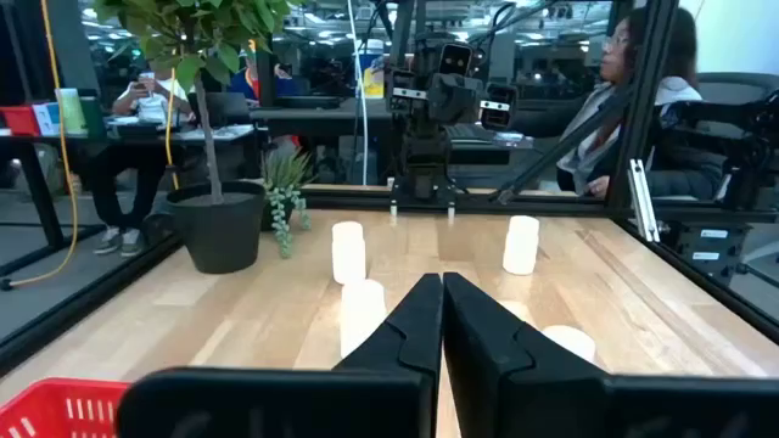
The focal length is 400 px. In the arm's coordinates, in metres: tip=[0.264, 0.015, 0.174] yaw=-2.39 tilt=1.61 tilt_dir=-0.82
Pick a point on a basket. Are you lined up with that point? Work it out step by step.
Basket: pixel (63, 408)
Spot straight below the gripper: below the image
Offset right in the image: about -0.214 m
Offset up in the image: about 0.102 m
Image right, in the arm's axes = (cos(yaw), sin(yaw)) = (cos(-2.39), sin(-2.39)) = (-0.731, -0.683)
Image up, in the arm's axes = (-sin(yaw), cos(yaw)) = (0.683, -0.731)
Move = offset right * image right + offset up * image up = -0.214 * (-0.731, -0.683) + 0.102 * (0.683, -0.731) = (0.226, 0.072) m
Goal = tip + move = (0.264, 0.015) + (0.226, 0.072) = (0.490, 0.087) m
Length of the move = sqrt(0.226^2 + 0.072^2) = 0.237 m
Lined up (within 0.02 m)? 0.237 >= 0.02, so no
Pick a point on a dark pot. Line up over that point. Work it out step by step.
Dark pot: pixel (217, 229)
Spot straight below the gripper: below the image
Offset right in the image: about -0.215 m
Offset up in the image: about 0.344 m
Image right, in the arm's axes = (cos(yaw), sin(yaw)) = (cos(-2.39), sin(-2.39)) = (-0.731, -0.683)
Image up, in the arm's axes = (-sin(yaw), cos(yaw)) = (0.683, -0.731)
Move = offset right * image right + offset up * image up = -0.215 * (-0.731, -0.683) + 0.344 * (0.683, -0.731) = (0.392, -0.105) m
Goal = tip + move = (0.264, 0.015) + (0.392, -0.105) = (0.656, -0.090) m
Length of the move = sqrt(0.392^2 + (-0.105)^2) = 0.406 m
Already lined up (within 0.02 m)? 0.406 >= 0.02, so no
